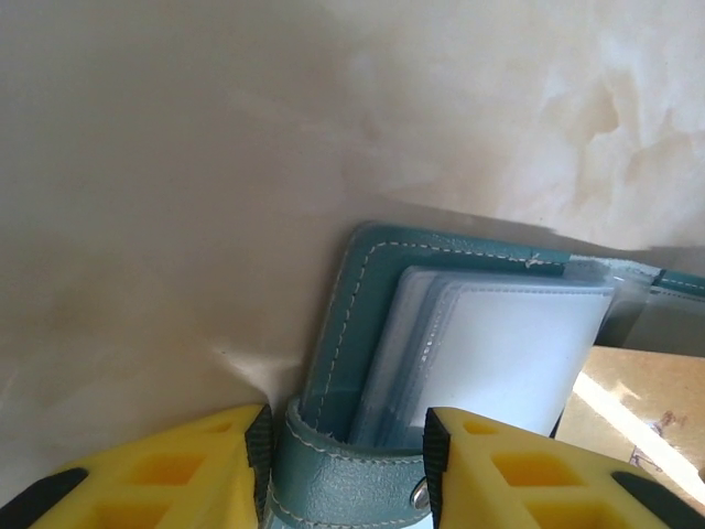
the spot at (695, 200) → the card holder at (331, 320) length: 4.6 in.
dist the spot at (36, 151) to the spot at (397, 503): 3.7 in.
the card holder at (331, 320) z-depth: 3.3 in.
